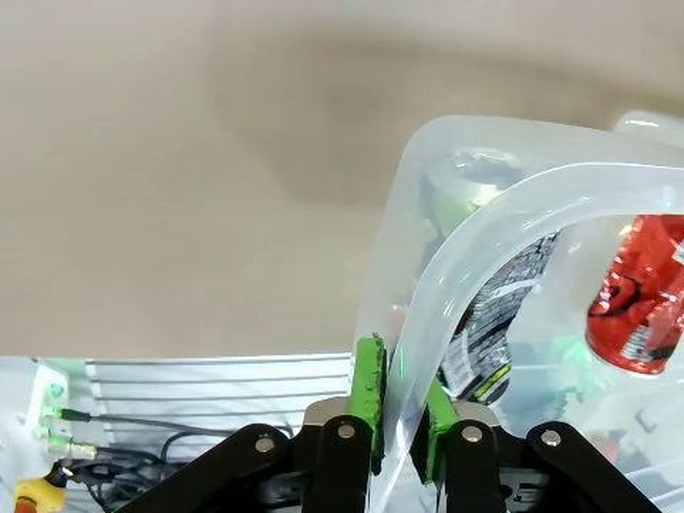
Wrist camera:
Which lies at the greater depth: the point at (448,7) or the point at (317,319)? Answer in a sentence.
Of the pair the point at (448,7) and the point at (317,319), the one farther out is the point at (317,319).
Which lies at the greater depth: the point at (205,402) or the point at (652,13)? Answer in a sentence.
Of the pair the point at (205,402) and the point at (652,13), the one farther out is the point at (205,402).
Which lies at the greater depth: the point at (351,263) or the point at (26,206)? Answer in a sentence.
Of the pair the point at (351,263) and the point at (26,206), the one farther out is the point at (351,263).
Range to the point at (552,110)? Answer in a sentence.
Looking through the camera, the point at (552,110) is about 0.318 meters away.
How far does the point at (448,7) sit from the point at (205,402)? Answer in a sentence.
A straight line from the point at (205,402) to the point at (448,7) would be 0.510 meters long.
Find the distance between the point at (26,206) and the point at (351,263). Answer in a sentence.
The real-world distance between the point at (26,206) and the point at (351,263) is approximately 0.219 meters.
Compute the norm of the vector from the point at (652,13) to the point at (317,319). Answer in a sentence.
From the point at (652,13) to the point at (317,319) it is 0.330 meters.
